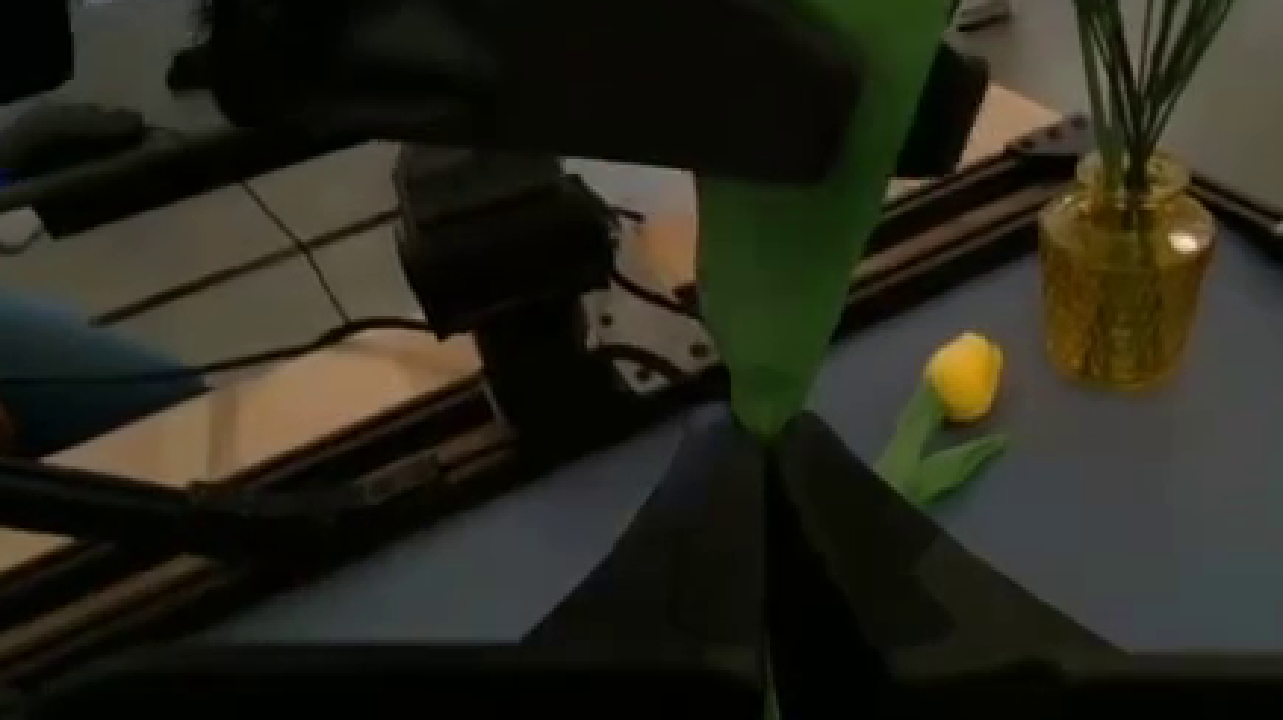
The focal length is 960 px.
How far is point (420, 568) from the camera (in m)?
0.432
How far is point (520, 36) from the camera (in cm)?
9.4
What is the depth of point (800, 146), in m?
0.091
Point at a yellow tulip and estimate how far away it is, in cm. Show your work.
Location: (971, 376)
Endpoints: (951, 342), (989, 412)
Apparent size = sqrt((989 - 951)^2 + (412 - 342)^2) = 80 px
Real size ≈ 3.6 cm
Depth = focal length * real size / apparent size = 960 * 3.6 / 80 = 43.2 cm
